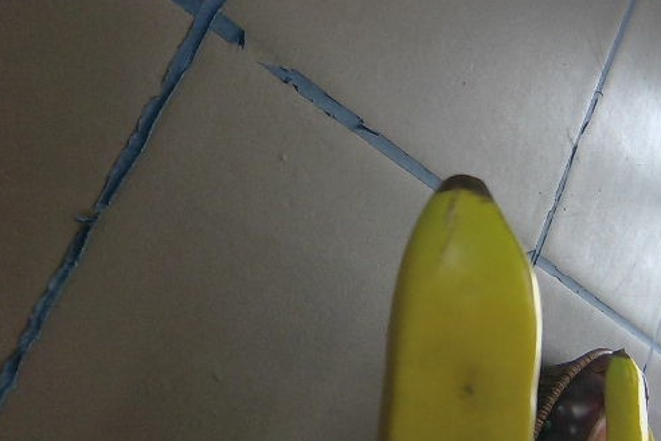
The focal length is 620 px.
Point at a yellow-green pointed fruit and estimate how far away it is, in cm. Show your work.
Pixel: (465, 326)
Endpoints: (393, 315), (540, 327)
Span in pixels = sqrt((540 - 393)^2 + (327 - 315)^2) = 147 px
Actual span: about 3.1 cm
Depth = focal length * actual span / span in pixels = 620 * 3.1 / 147 = 13.1 cm
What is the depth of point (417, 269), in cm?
13.3
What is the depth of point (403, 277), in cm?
13.6
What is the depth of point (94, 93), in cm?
27.2
